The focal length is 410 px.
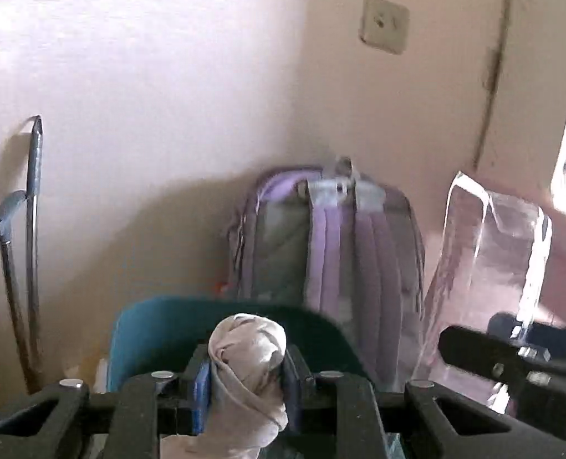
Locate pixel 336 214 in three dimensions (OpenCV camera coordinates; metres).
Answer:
(0.083, -0.023, 0.637)

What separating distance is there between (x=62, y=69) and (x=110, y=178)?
7.31 inches

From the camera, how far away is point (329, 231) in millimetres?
620

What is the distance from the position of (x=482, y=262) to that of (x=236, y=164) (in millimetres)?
523

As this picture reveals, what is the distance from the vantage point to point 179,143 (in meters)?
0.614

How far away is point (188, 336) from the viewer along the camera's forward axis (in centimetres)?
42.4

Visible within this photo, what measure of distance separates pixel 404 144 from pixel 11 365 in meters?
0.862

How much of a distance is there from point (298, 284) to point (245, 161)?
21.3 cm

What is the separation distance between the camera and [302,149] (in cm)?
68.4

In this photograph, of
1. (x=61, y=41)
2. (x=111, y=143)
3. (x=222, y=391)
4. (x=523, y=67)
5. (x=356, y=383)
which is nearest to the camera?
(x=356, y=383)

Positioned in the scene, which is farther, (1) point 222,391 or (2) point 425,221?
(2) point 425,221

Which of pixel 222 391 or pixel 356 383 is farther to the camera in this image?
pixel 222 391

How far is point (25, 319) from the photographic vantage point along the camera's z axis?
1.854ft

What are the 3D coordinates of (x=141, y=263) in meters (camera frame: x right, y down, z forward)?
(-0.237, 0.055, 0.665)

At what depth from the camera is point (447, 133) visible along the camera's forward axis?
0.763 meters

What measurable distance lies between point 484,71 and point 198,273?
0.692 meters

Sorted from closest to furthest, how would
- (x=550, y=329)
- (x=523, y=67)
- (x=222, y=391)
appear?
(x=222, y=391) → (x=550, y=329) → (x=523, y=67)

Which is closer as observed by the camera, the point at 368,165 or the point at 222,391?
the point at 222,391

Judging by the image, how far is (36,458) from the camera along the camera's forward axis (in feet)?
0.179

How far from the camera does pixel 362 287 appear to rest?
0.630m

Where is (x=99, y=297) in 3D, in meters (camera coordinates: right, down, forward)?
(-0.316, 0.114, 0.661)

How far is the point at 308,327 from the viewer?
0.440 m

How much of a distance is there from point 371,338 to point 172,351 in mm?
325
